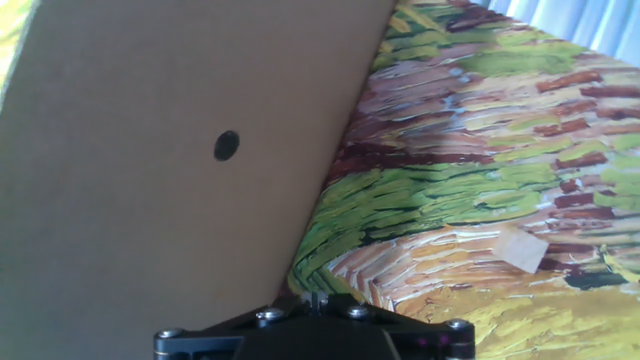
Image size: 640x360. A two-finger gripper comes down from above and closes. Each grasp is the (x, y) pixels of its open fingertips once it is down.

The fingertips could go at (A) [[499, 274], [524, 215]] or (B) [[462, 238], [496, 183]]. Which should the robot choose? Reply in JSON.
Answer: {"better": "A", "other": "misses"}

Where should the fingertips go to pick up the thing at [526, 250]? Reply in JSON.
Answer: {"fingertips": [[506, 269], [522, 222]]}

